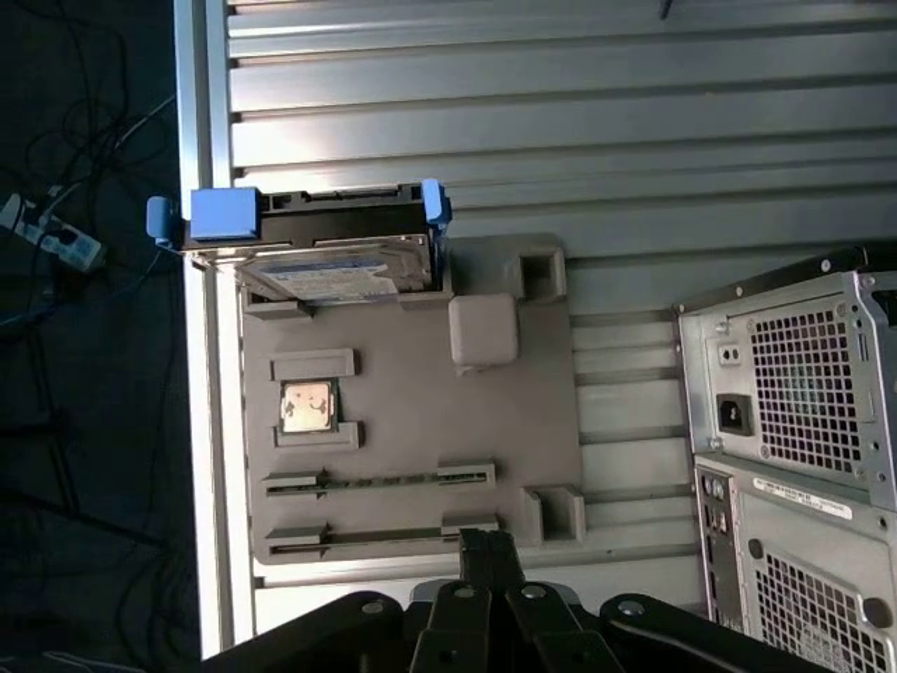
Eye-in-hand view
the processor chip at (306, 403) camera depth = 356 mm
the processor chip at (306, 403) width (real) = 34 mm
